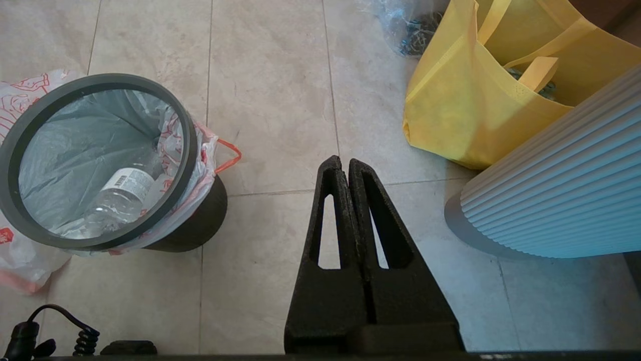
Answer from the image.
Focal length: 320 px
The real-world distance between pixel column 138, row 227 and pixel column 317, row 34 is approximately 644 millimetres.
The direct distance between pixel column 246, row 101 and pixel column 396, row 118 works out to 359 millimetres.
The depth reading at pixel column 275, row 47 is 814 millimetres.
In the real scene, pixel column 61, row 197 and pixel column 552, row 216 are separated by 678 millimetres, point to point.
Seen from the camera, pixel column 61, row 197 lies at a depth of 449 millimetres.
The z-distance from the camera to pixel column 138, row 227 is 409 millimetres.
